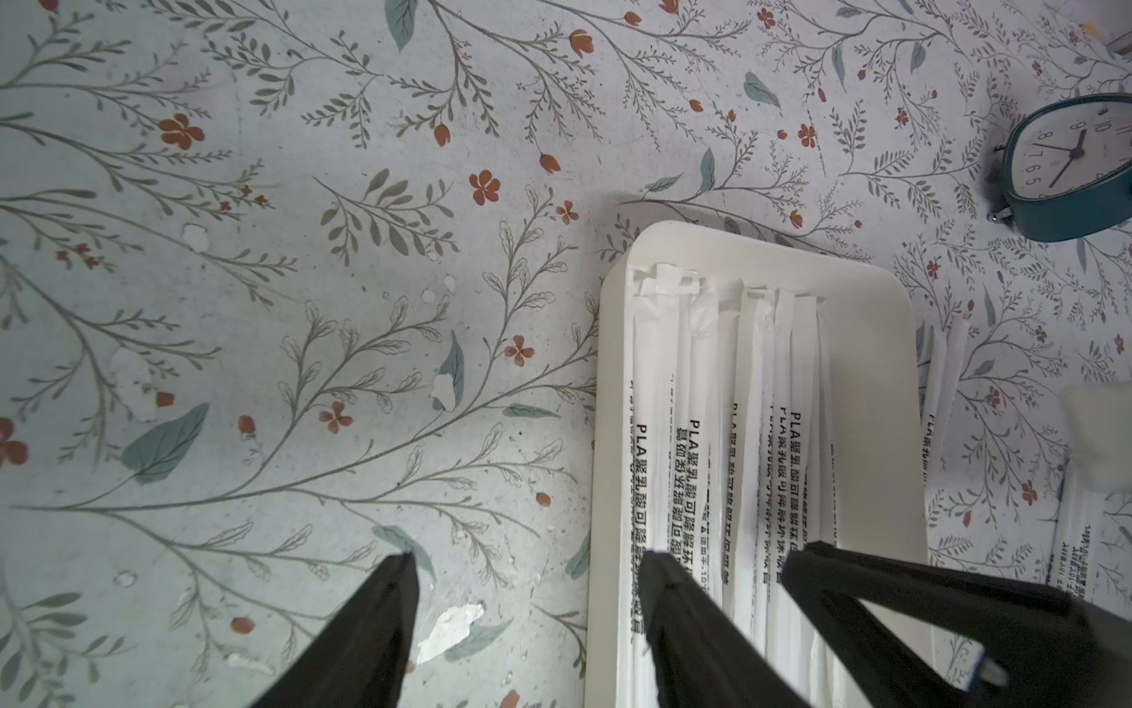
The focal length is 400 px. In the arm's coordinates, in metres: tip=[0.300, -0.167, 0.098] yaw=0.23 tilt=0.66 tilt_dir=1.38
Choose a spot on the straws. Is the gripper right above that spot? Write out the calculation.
Straws: pixel (674, 398)
Spot straight below the gripper: (484, 493)
Offset right in the picture ≈ 0.097 m
Offset up in the picture ≈ 0.040 m
Picture right, in the arm's axes = (cos(yaw), sin(yaw)) = (cos(0.23), sin(0.23)) = (0.974, 0.228)
Picture up, in the arm's axes = (-sin(yaw), cos(yaw)) = (-0.228, 0.974)
Move = offset right × picture right + offset up × picture up = 0.097 × (0.974, 0.228) + 0.040 × (-0.228, 0.974) = (0.085, 0.061) m
Target = tip + move = (0.300, -0.167) + (0.085, 0.061) = (0.385, -0.106) m
Distance to move = √(0.085² + 0.061²) = 0.105 m
Lined up (within 0.02 m)? 0.105 ≥ 0.02, so no
